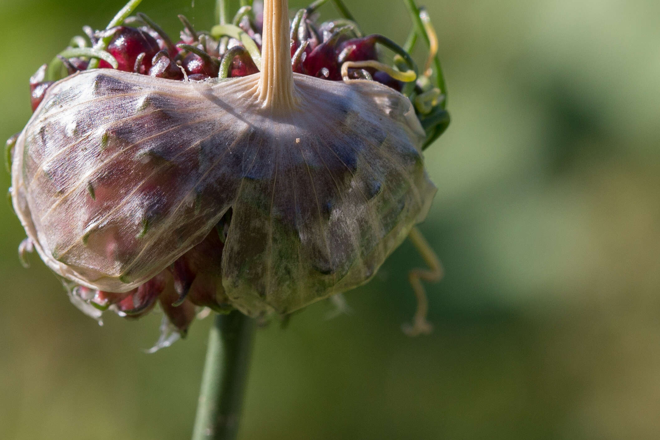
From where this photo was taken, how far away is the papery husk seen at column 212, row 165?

9.6 centimetres.

